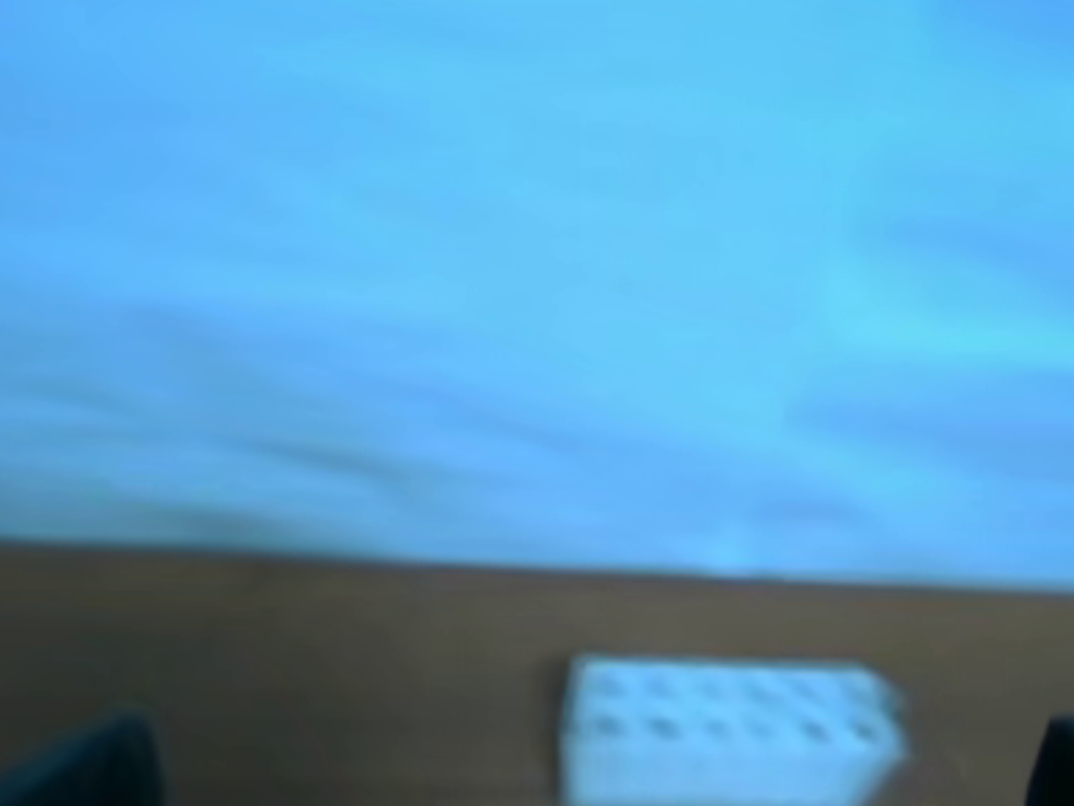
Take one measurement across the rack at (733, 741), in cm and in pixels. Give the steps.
True span ≈ 19.6 cm
Edge pixels: (558, 737), (909, 745)
Span in pixels = √((909 - 558)² + (745 - 737)²) = 351 px
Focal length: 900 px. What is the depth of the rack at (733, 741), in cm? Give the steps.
Depth = focal length · true span / span in pixels = 900 · 19.6 / 351 = 50.3 cm
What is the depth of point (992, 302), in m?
0.520
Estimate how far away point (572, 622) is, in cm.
63.5
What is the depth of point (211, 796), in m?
0.514
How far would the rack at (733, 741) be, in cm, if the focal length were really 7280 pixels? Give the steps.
Depth = focal length · true span / span in pixels = 7280 · 19.6 / 351 = 406.5 cm
